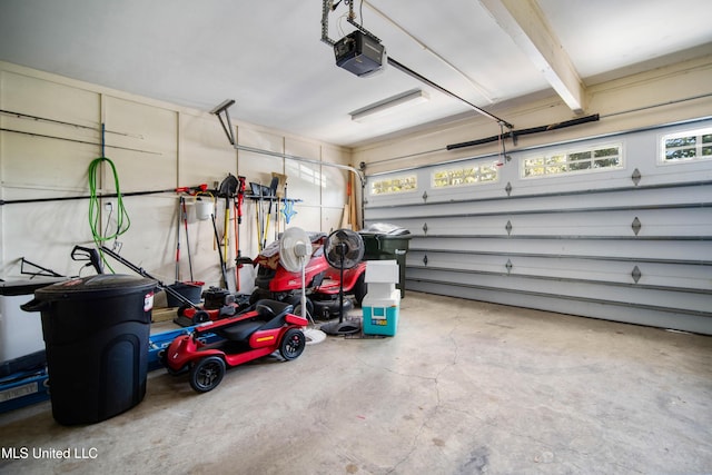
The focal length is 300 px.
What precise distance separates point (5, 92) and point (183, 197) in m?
2.01

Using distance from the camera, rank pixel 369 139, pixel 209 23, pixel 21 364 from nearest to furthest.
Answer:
pixel 21 364, pixel 209 23, pixel 369 139

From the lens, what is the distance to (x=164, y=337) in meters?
2.82

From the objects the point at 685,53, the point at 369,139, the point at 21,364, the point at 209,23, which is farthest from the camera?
the point at 369,139

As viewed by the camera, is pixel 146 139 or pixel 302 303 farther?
pixel 146 139

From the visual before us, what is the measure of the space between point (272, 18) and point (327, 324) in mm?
3217

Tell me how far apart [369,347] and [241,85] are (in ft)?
11.9

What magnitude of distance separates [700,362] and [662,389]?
0.92 m

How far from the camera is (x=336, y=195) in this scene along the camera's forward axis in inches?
268

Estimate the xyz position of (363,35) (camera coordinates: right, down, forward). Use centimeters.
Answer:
(5, -150, 226)

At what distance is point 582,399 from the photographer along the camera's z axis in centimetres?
209

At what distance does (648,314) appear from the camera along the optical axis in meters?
3.70

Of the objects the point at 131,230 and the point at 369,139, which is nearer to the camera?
the point at 131,230

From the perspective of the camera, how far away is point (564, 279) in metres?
4.23

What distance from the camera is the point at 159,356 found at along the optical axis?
2.46 m

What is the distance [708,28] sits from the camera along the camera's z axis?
9.62 feet

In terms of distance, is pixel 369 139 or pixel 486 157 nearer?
pixel 486 157

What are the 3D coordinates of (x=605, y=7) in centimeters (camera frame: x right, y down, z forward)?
(216, -199, 263)

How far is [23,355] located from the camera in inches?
94.2

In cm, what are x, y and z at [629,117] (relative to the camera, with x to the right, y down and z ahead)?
(339, -149, 377)

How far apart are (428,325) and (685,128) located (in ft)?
12.1

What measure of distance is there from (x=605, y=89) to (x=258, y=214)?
538cm

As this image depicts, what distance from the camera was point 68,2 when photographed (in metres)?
2.54
